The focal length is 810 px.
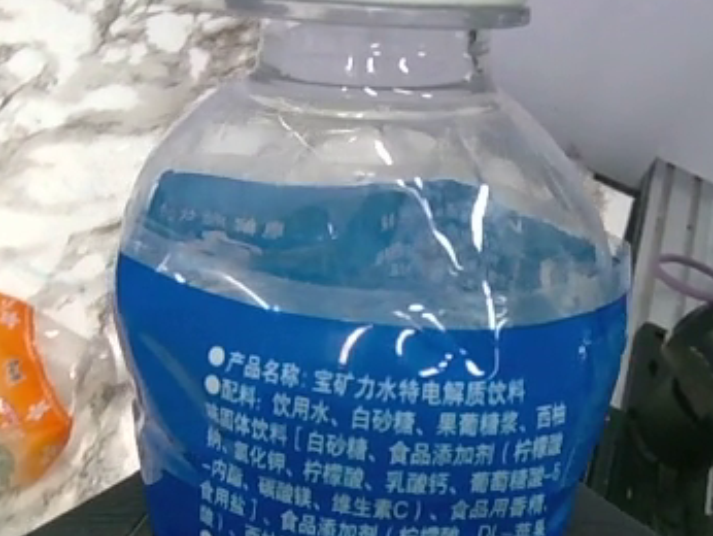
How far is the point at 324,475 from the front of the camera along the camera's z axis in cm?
7.4

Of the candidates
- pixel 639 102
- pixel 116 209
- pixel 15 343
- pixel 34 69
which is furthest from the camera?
pixel 639 102

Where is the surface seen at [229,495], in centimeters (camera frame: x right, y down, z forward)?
(-1.3, 2.3, 7.9)

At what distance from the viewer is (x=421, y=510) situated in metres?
0.075

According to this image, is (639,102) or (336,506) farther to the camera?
(639,102)

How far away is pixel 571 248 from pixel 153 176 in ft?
0.148

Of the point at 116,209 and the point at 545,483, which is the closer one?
the point at 545,483

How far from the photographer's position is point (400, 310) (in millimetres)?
73

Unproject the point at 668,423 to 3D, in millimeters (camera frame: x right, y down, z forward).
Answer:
(209, 104, 526)

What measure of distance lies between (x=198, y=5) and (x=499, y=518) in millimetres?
743

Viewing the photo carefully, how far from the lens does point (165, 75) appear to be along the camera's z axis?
68.7cm

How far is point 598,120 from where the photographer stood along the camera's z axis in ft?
2.512

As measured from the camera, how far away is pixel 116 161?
0.616m

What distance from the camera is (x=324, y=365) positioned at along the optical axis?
0.073 meters

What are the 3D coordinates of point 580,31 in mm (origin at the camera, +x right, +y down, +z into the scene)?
(197, -207, 714)

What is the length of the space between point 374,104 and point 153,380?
36mm

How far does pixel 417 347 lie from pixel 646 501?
52.3 cm

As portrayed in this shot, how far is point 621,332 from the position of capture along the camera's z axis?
0.086 meters

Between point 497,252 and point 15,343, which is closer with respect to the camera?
point 497,252

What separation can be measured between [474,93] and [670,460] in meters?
0.517

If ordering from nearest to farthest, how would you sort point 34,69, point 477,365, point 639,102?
1. point 477,365
2. point 34,69
3. point 639,102

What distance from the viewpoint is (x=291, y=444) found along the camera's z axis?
0.075 meters

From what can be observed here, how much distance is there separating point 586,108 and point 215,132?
2.381 feet
